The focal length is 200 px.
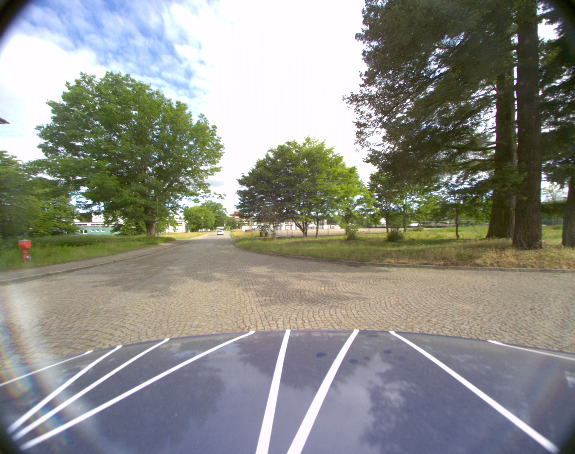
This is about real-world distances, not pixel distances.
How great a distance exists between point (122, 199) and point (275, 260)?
1548cm

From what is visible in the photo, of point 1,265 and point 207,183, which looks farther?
point 207,183

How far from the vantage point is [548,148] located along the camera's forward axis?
8.78 meters

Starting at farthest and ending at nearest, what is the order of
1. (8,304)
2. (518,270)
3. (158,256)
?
(158,256) → (518,270) → (8,304)

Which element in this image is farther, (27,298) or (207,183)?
(207,183)

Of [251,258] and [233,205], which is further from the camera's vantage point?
[233,205]

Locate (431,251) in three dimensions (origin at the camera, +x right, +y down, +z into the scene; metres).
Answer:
(6.85, 1.04, 9.68)

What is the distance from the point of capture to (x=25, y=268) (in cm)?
877

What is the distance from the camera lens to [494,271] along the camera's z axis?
282 inches

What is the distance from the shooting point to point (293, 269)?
27.3 ft

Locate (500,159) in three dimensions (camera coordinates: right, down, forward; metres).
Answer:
(11.62, -3.80, 11.08)

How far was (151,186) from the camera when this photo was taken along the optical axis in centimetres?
1980

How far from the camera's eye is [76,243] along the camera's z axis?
25560mm

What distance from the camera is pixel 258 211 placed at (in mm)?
22775

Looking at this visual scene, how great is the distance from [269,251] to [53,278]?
9.93 m

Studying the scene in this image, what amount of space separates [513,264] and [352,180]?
16.4m

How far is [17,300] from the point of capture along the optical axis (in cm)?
525

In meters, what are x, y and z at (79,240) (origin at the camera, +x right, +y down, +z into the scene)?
(-27.76, 1.49, 26.81)

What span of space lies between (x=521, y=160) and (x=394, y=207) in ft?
73.8

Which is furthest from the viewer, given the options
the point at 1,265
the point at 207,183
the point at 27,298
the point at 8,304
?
the point at 207,183

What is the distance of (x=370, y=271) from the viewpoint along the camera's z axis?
815cm

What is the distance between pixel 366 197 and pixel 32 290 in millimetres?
27100

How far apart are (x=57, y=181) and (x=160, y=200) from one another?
7.29 metres
